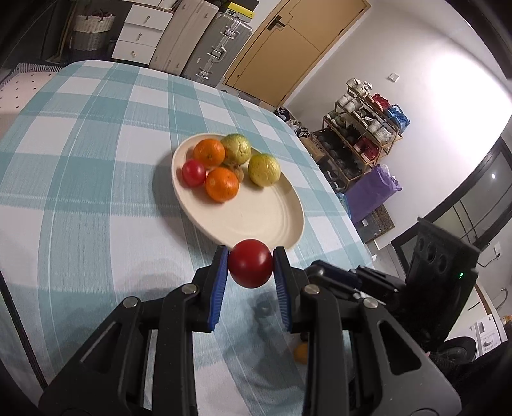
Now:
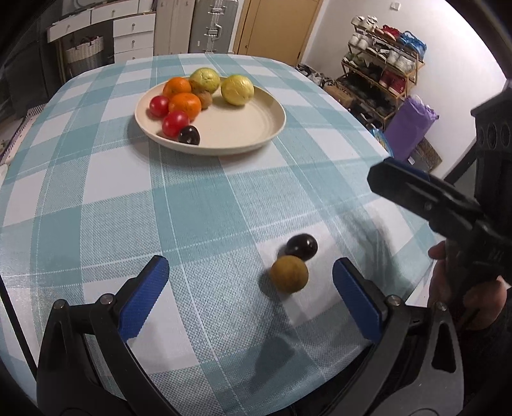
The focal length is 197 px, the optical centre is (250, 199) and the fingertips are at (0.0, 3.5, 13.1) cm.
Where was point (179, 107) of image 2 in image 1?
[220, 186]
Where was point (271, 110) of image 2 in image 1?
[287, 198]
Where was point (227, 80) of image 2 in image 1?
[259, 158]
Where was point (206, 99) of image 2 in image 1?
[239, 177]
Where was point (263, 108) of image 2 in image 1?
[280, 194]
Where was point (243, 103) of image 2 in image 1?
[266, 186]
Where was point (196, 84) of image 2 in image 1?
[230, 153]
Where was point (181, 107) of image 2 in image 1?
[222, 187]
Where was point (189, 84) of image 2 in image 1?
[224, 152]
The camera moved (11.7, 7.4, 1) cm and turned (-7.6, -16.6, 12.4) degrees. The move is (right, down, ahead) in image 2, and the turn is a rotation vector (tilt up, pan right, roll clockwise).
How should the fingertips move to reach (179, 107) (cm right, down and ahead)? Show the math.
Match in image 1: (220, 186)
Lens distortion: too large to triangulate
Depth ≈ 22.3 cm
Right of the camera ≈ -9.2 cm
Down from the camera ≈ -12.0 cm
Offset = (right, down, depth) - fingertips = (-9.2, -12.0, 22.3) - (0.0, 3.5, 13.1) = (-9.2, -15.5, 9.2) cm
Would closing now pinch that exact spot? no
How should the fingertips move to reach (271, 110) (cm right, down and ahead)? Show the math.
Match in image 1: (287, 198)
Lens distortion: small
With the camera's turn undone = (287, 198) rotated by (7.6, 16.6, -12.4) degrees = (348, 155)
Shift in x = 348 - 271 = 77 px
Pixels from centre = 348 - 250 = 98 px
Depth = (focal length × move right - pixels from centre × move ahead) / shift = (197 × 11.7 - 98 × 1) / 77 = (2304.9 - 98) / 77 = 2206.9 / 77 = 28.7 cm
Right of the camera ≈ 3.3 cm
Down from the camera ≈ -14.0 cm
Offset = (right, down, depth) - fingertips = (3.3, -14.0, 28.7) - (0.0, 3.5, 13.1) = (3.3, -17.5, 15.6) cm
Would closing now pinch that exact spot? no
